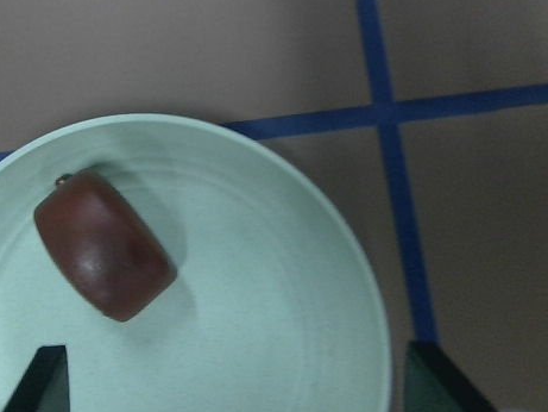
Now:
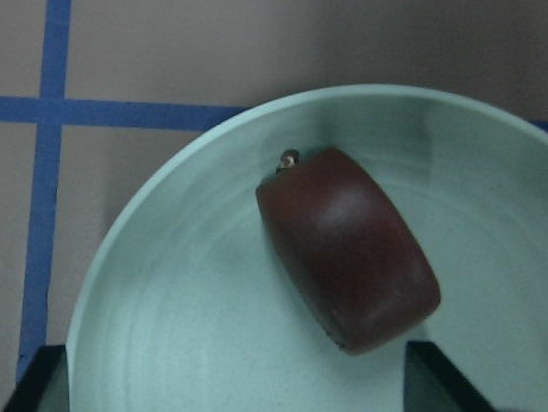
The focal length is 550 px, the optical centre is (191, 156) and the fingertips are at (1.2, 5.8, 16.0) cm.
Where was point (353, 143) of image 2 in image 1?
[113, 160]
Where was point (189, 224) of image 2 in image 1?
out of view
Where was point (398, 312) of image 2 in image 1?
[137, 285]
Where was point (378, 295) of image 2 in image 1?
[118, 278]
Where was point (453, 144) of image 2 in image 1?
[182, 149]
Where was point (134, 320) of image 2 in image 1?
out of view
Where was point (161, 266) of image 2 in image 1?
out of view
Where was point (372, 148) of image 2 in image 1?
[128, 161]
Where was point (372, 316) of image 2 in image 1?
[113, 294]
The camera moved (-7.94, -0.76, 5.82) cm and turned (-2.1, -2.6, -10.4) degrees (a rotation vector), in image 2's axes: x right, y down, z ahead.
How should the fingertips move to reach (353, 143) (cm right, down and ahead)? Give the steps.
Match in image 1: (113, 160)
Lens distortion: small
Without the rotation = (113, 160) rotated by (2.1, 2.6, 10.4) degrees = (141, 128)
Parallax in x = 141 − 353 = -212 px
Pixels from centre = 141 − 191 = -50 px
Depth = (focal length × move right − pixels from centre × move ahead) / parallax = (550 × (-7.94) − (-50) × 5.82) / (-212) = (-4367 − (-291)) / (-212) = -4076 / (-212) = 19.2 cm
Right of the camera = (x − centre x) × depth / focal length = (353 − 191) × 19.2 / 550 = 5.7 cm
Down from the camera = (y − centre y) × depth / focal length = (143 − 156) × 19.2 / 550 = -0.5 cm
Offset = (right, down, depth) − fingertips = (5.7, -0.5, 19.2) − (1.2, 5.8, 16.0) = (4.5, -6.3, 3.2) cm
If I closed now, would that point be between the fingertips? no
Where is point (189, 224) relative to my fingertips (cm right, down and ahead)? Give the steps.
Match in image 1: out of view, so can't triangulate
Depth ≈ 19.3 cm
Right of the camera = (x − centre x) × depth / focal length = (189 − 191) × 19.3 / 550 = -0.1 cm
Down from the camera = (y − centre y) × depth / focal length = (224 − 156) × 19.3 / 550 = 2.4 cm
Offset = (right, down, depth) − fingertips = (-0.1, 2.4, 19.3) − (1.2, 5.8, 16.0) = (-1.3, -3.4, 3.3) cm
If I closed now, would that point be between the fingertips? no
